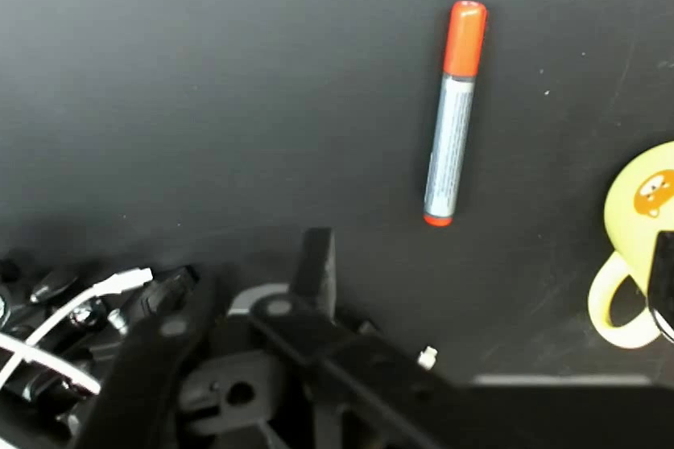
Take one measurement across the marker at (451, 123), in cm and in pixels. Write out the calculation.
True size: about 13.1 cm
Opposite edges: (436, 226), (471, 1)
Size in the image = sqrt((471 - 436)^2 + (226 - 1)^2) = 228 px
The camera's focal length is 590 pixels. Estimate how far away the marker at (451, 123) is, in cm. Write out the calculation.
Depth = focal length * true size / size in the image = 590 * 13.1 / 228 = 33.9 cm
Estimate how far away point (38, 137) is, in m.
0.35
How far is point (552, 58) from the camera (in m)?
0.33
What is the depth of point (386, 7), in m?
0.32
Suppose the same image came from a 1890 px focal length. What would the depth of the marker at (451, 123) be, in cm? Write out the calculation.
Depth = focal length * true size / size in the image = 1890 * 13.1 / 228 = 108.6 cm
